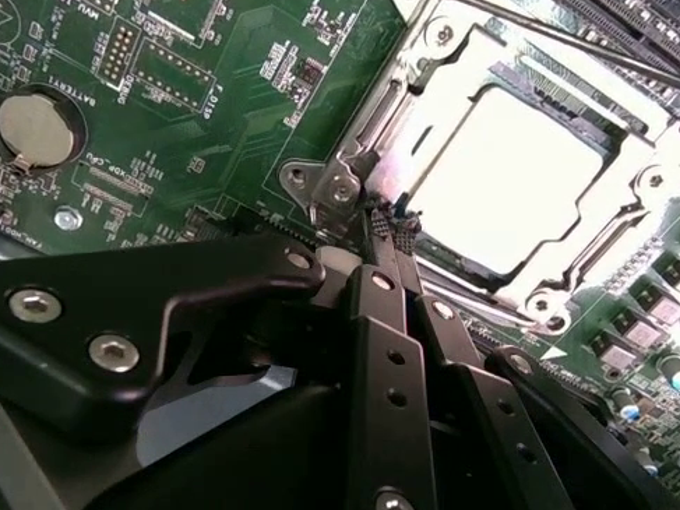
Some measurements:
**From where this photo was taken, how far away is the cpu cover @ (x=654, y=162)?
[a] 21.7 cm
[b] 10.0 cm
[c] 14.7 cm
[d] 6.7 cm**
[c] 14.7 cm

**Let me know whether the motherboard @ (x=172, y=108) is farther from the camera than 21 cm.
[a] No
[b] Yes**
[a] No

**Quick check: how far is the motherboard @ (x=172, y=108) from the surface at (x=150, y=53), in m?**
0.014 m.

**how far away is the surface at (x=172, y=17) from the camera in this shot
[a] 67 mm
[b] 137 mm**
[b] 137 mm

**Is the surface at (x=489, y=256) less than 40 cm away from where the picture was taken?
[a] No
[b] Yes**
[b] Yes

